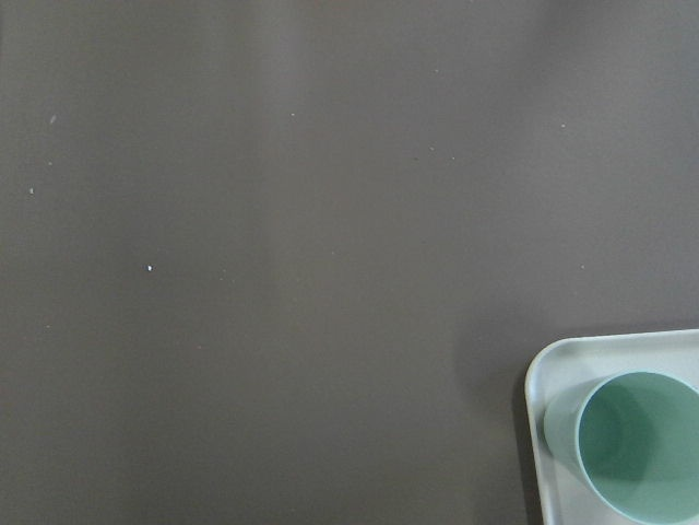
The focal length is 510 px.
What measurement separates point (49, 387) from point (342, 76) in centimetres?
31.5

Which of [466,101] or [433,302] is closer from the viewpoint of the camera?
[433,302]

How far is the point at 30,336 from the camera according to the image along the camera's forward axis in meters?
0.365

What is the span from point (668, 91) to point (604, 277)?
157 mm

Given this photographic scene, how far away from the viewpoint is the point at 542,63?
1.295ft

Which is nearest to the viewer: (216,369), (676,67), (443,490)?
(443,490)

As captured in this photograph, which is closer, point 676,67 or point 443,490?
point 443,490

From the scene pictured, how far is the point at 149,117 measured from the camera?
0.397 metres

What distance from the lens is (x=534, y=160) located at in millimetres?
378

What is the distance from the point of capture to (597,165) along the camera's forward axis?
376mm

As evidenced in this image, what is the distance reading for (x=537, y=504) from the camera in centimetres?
33.0

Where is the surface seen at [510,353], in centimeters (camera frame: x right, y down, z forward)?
(11.1, 6.1, 35.0)

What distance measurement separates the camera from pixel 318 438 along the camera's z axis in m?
0.343

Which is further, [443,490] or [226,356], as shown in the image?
[226,356]

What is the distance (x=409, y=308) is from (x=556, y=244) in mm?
116

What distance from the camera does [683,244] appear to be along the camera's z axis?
1.186 ft

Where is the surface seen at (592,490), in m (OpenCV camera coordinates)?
(0.121, 0.112, 0.252)

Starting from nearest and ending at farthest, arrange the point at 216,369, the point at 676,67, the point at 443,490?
1. the point at 443,490
2. the point at 216,369
3. the point at 676,67

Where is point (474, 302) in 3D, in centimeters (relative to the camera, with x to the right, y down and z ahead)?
(8.8, 2.6, 35.8)

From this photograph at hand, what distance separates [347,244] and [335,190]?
4.2cm

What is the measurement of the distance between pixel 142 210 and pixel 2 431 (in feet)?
0.595

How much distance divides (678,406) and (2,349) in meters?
0.439

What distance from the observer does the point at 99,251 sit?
37.6 centimetres
